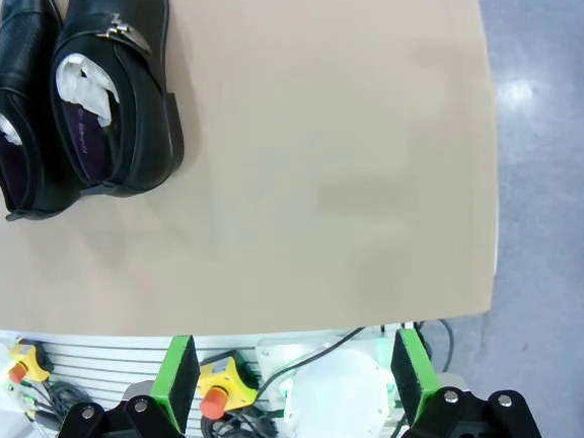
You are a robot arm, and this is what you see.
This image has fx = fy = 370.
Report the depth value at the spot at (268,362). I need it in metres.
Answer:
0.541 metres
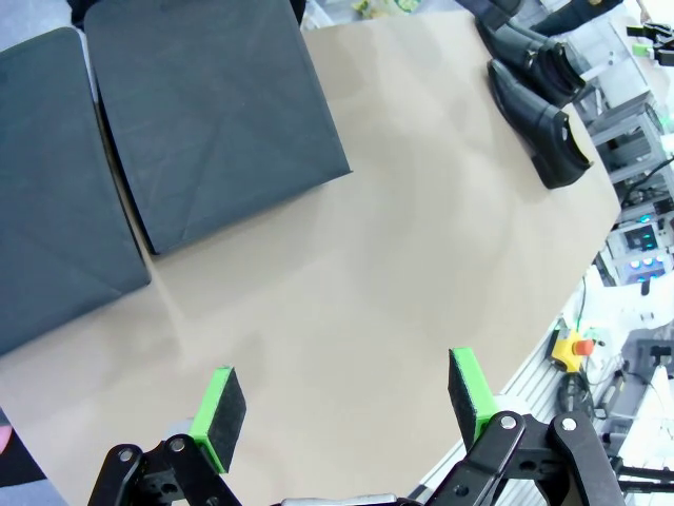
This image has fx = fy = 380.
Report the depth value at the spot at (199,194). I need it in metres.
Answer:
0.318 metres
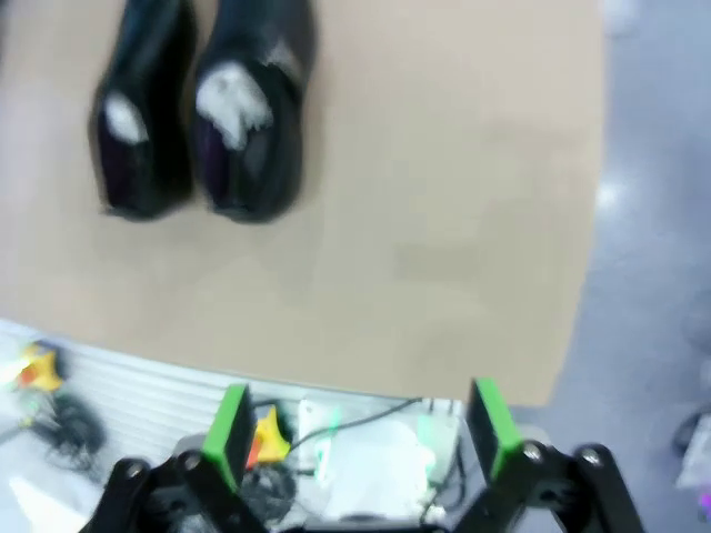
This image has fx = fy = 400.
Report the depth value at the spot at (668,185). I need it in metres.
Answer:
1.087 metres
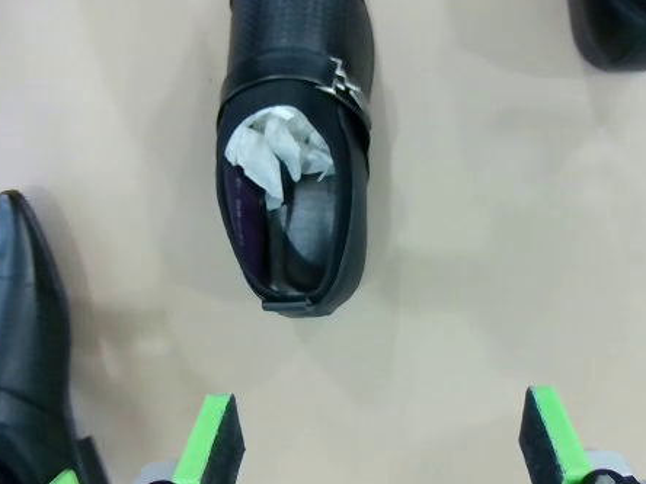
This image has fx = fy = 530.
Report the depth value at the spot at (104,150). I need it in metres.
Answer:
0.372 metres
